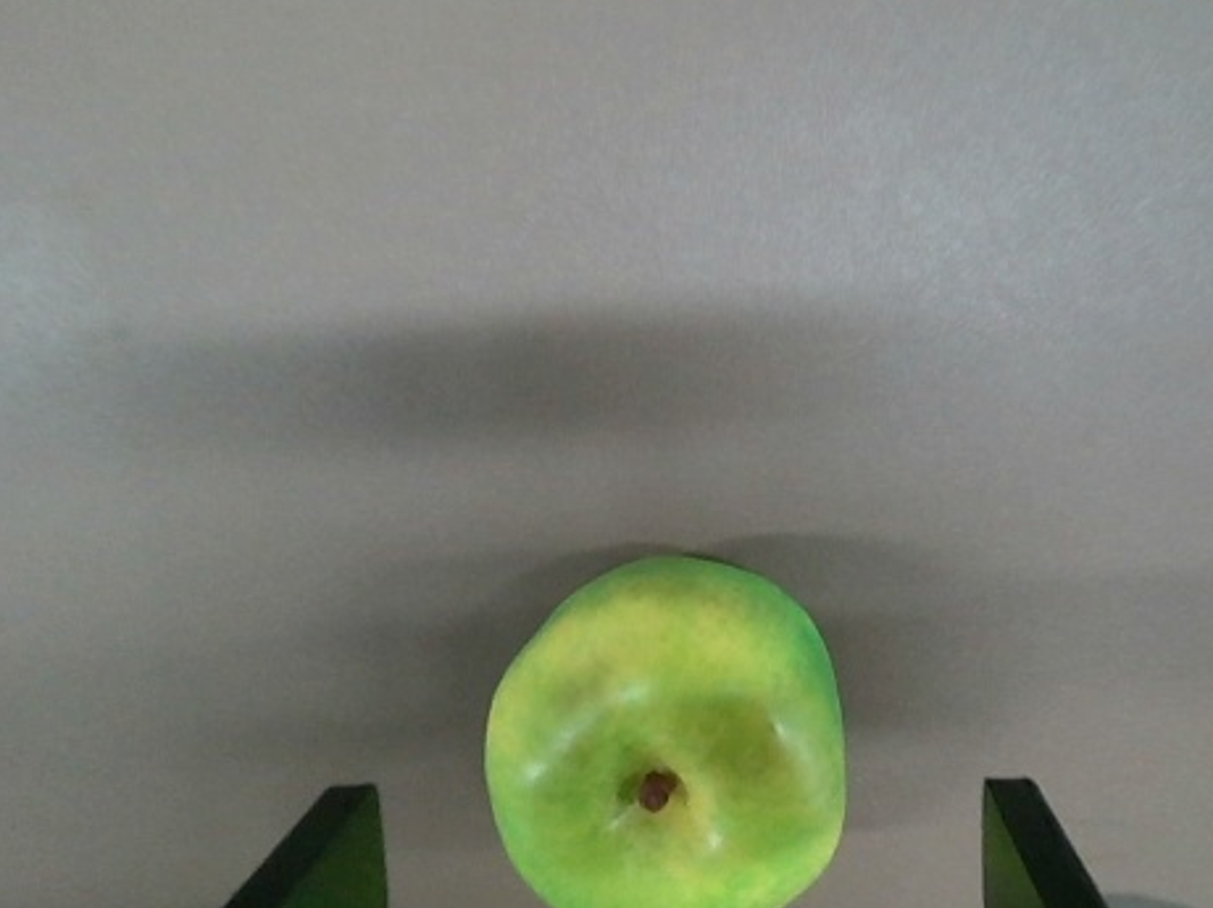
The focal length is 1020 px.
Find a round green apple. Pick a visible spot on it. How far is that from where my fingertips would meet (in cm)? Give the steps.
Where the fingertips would meet: pixel (683, 801), depth ~ 16.4 cm
Round green apple: pixel (667, 727), depth ~ 20.0 cm
Forward = object depth - fingertip depth = 20.0 - 16.4 = 3.6 cm
Right of the fingertips ~ -0.6 cm
Down from the fingertips ~ -0.1 cm
Distance = sqrt(forward**2 + right**2 + down**2) = sqrt(3.6**2 + (-0.6)**2 + (-0.1)**2) = 3.7 cm
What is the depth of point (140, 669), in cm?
26.6
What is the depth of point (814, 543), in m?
0.260
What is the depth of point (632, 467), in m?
0.257
